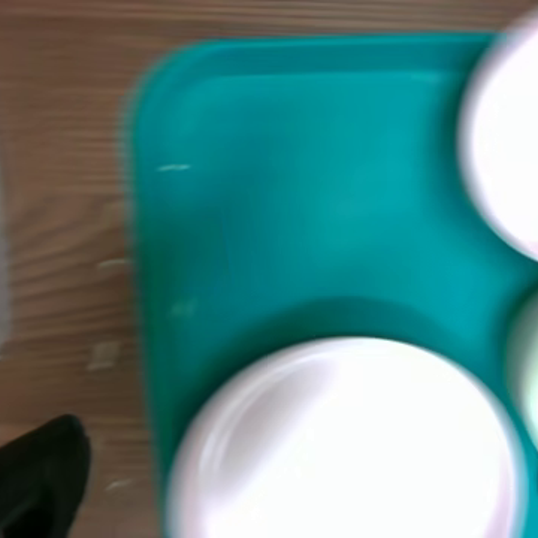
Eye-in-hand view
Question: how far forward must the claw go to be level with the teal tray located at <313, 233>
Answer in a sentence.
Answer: Counting only the direction the gripper points, the teal tray located at <313, 233> is ahead of the jaw tips by 0.172m.

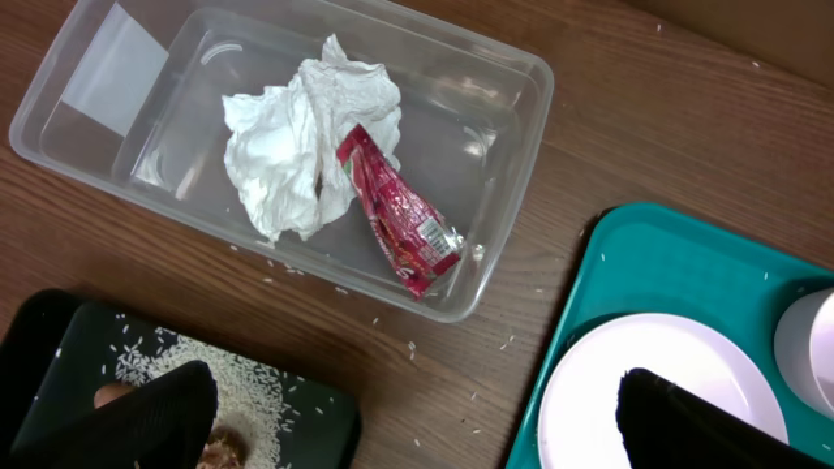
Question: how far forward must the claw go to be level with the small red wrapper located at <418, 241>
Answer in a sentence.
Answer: Counting only the direction the gripper points, the small red wrapper located at <418, 241> is ahead of the jaw tips by 0.236m.

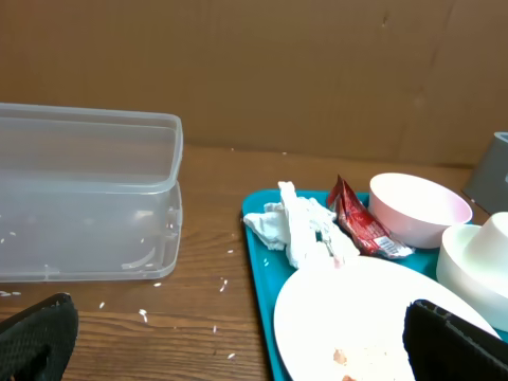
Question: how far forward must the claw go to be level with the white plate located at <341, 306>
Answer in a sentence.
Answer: Counting only the direction the gripper points, the white plate located at <341, 306> is ahead of the jaw tips by 0.159m.

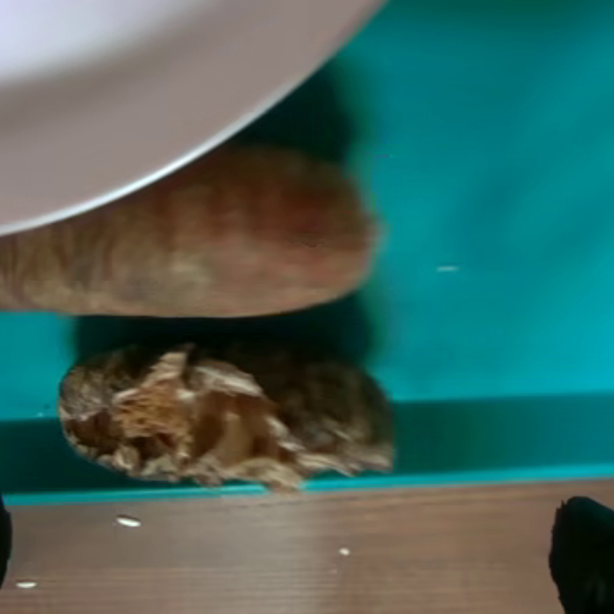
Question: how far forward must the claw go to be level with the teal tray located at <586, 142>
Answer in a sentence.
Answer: Counting only the direction the gripper points, the teal tray located at <586, 142> is ahead of the jaw tips by 0.031m.

